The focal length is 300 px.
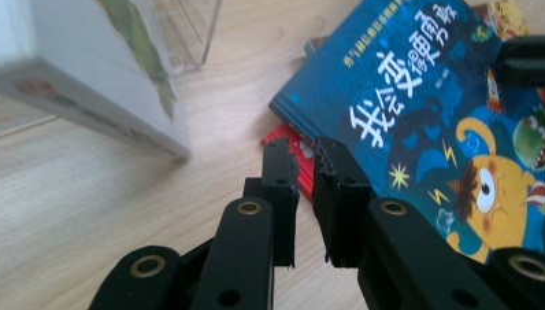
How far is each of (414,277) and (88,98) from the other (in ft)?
0.28

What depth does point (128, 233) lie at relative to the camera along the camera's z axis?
170 mm

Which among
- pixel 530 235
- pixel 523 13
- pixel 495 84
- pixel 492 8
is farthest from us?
pixel 523 13

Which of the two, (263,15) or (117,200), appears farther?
(263,15)

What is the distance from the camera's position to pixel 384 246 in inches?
2.52

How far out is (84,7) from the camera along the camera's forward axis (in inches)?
3.34

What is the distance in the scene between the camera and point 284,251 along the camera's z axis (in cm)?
8.5

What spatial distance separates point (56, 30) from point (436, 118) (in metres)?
0.24

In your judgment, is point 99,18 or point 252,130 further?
point 252,130

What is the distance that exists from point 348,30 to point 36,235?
238mm

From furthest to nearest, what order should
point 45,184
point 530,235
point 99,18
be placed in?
point 530,235 → point 45,184 → point 99,18

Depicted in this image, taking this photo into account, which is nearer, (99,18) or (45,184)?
(99,18)

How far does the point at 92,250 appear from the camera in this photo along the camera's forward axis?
0.534 feet

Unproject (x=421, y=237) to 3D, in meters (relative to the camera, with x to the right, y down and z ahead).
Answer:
(0.032, 0.018, 0.063)

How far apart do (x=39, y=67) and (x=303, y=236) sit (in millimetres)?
175

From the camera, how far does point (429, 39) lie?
250 mm

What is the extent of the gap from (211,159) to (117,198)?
2.37 inches

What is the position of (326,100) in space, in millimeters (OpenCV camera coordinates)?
(37, -37, 201)

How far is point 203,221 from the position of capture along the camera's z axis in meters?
0.18

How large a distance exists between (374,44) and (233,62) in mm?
109

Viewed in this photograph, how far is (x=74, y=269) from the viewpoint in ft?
0.52

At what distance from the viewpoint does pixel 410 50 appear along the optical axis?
23.9cm

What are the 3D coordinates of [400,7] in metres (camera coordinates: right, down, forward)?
(0.107, -0.124, 0.248)
